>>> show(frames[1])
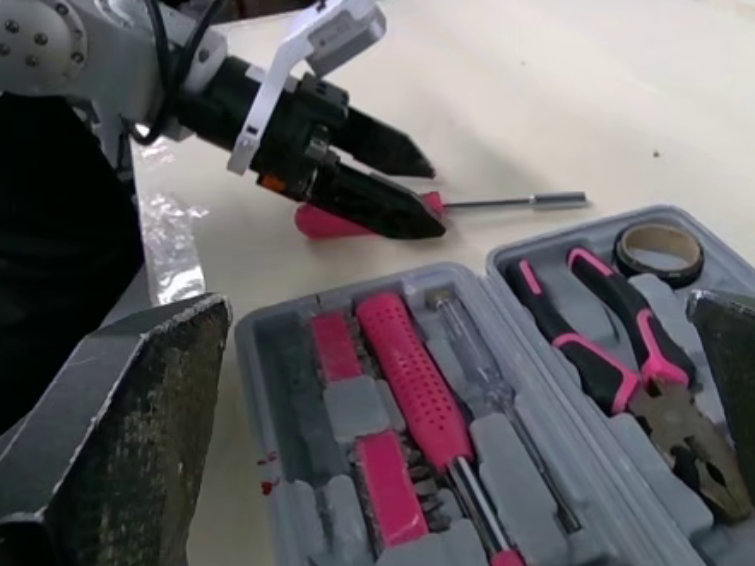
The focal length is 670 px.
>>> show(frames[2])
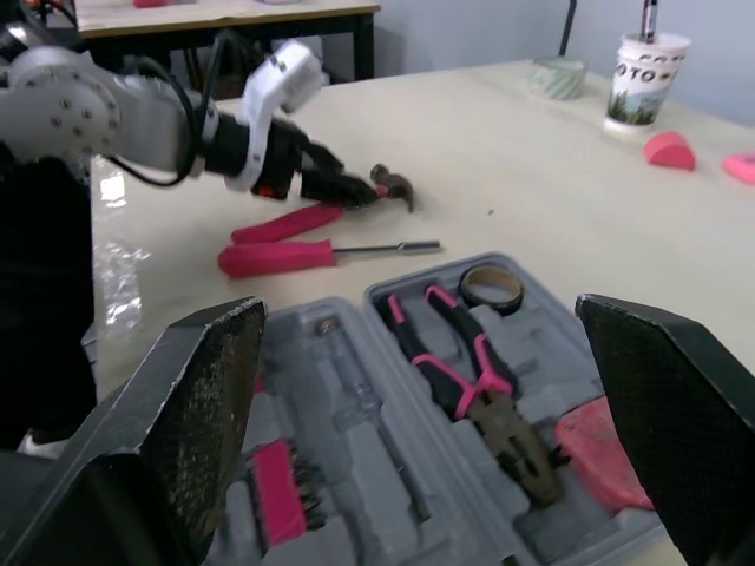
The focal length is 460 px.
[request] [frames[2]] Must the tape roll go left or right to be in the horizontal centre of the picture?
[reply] Left.
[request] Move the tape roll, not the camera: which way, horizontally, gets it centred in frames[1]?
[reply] Left.
